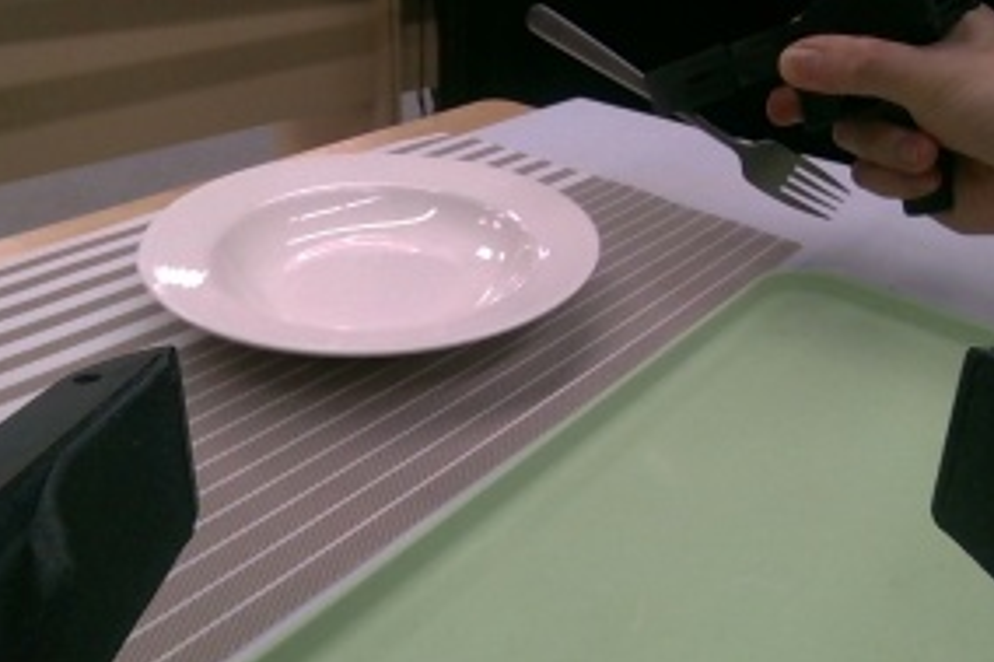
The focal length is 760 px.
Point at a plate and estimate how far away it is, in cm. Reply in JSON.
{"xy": [355, 253], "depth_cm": 40.6}
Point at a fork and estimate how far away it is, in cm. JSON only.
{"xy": [789, 176], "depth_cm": 38.2}
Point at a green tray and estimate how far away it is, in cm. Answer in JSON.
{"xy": [691, 607], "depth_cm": 22.8}
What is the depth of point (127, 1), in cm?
145.7
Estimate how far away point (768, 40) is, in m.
0.347
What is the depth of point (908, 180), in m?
0.354
